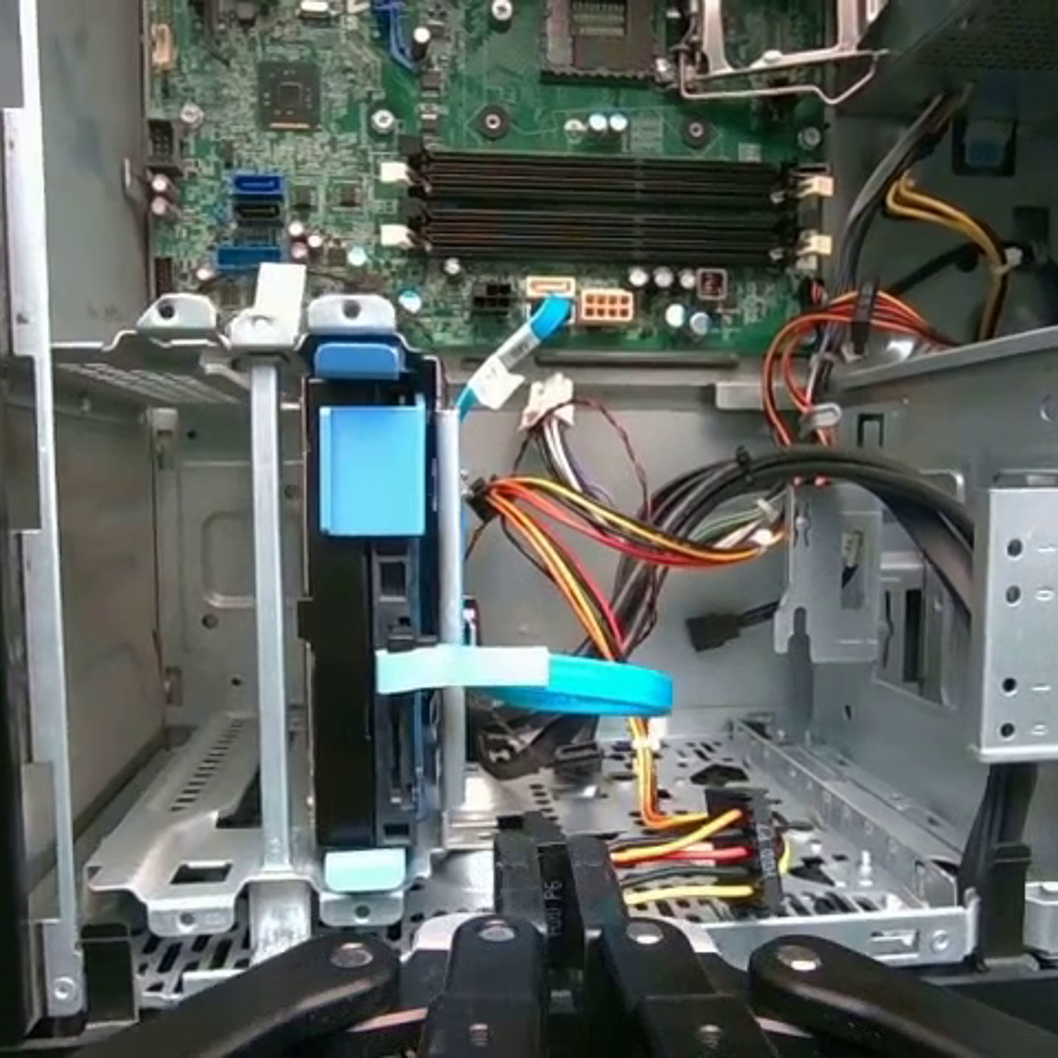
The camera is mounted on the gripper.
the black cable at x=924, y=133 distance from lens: 31.1 cm
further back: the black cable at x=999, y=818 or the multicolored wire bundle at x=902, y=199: the multicolored wire bundle
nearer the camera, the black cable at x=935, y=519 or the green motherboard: the black cable
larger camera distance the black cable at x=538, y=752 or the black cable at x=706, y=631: the black cable at x=706, y=631
